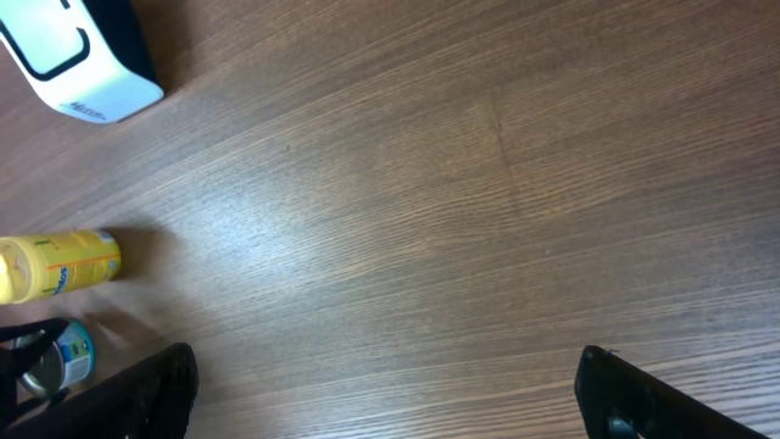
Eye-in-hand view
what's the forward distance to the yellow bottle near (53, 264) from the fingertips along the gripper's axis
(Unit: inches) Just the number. 8.6
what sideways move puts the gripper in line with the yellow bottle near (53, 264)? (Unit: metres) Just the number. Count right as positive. -0.290
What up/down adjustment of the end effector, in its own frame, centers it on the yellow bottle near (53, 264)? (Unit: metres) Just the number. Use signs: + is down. 0.105
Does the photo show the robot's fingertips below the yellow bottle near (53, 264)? yes
